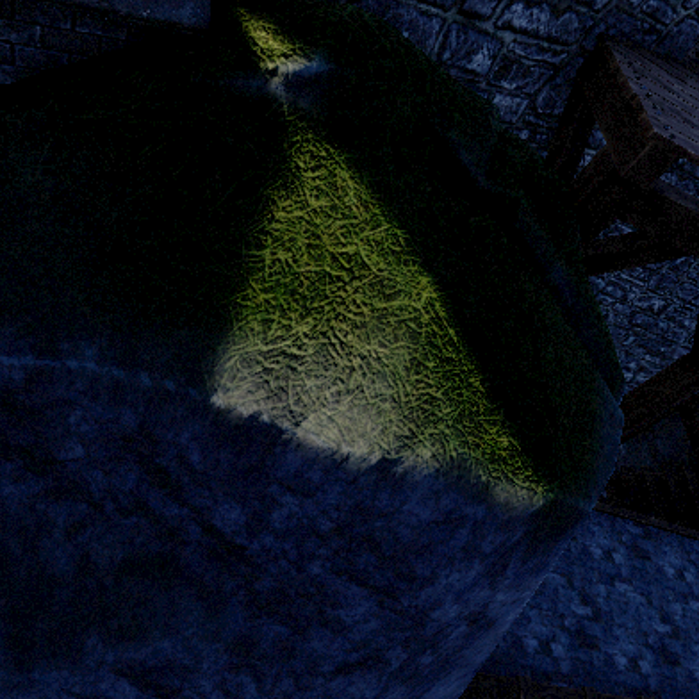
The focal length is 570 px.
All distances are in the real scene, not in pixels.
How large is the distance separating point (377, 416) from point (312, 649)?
6.44 feet

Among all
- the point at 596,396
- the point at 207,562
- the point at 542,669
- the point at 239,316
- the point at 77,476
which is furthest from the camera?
the point at 542,669

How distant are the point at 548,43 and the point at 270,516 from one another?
4420mm

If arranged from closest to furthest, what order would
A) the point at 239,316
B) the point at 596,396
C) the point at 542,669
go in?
the point at 239,316 → the point at 596,396 → the point at 542,669

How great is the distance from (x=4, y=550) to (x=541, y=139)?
5.92 metres

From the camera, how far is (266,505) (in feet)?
11.2

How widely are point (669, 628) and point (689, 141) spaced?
7288 mm

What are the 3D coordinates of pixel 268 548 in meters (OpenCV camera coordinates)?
(-0.51, 1.26, 3.54)

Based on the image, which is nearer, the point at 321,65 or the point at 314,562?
the point at 321,65

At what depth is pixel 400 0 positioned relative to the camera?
156 inches

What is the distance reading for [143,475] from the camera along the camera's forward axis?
11.2 ft

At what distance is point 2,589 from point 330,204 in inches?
127

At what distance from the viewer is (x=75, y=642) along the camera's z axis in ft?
12.3

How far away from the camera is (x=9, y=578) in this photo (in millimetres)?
3616

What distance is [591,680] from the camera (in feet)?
23.6

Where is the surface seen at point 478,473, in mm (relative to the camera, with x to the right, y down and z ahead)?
(767, 747, 3381)

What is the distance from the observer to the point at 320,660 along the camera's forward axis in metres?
4.04

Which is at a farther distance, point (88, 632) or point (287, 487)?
point (88, 632)

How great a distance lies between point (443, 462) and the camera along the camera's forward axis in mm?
3304

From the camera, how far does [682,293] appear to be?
32.7ft

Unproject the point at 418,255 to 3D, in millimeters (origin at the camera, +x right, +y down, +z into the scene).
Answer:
(406, -549, 3431)

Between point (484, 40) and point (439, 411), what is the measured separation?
3096mm

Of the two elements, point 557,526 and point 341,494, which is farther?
point 557,526
